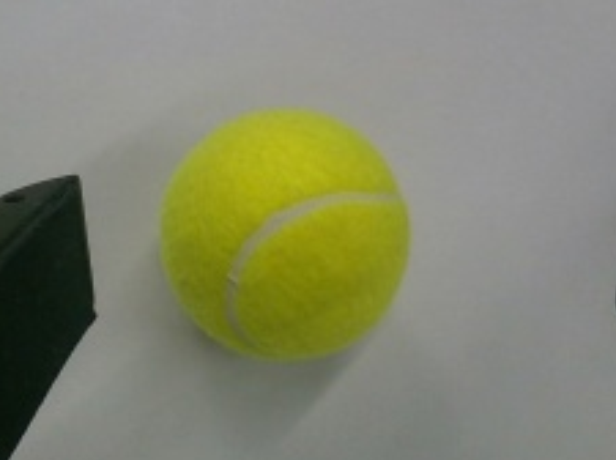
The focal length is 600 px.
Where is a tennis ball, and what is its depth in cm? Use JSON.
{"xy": [283, 214], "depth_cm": 13.1}
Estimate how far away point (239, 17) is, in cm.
23.4
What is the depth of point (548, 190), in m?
0.240
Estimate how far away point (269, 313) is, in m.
0.134
